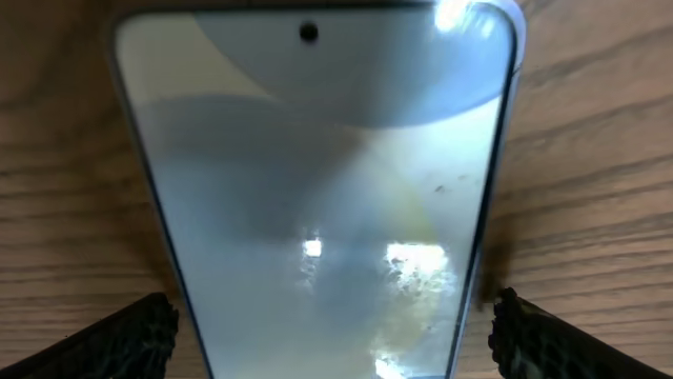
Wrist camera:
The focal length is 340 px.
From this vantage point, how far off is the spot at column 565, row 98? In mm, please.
73 mm.
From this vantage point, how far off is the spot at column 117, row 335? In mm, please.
74 mm.
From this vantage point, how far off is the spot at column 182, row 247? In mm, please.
82 mm.
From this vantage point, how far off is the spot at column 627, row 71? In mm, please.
70 mm.
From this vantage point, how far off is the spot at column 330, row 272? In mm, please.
84 mm.
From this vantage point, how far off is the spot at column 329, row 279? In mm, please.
86 mm.
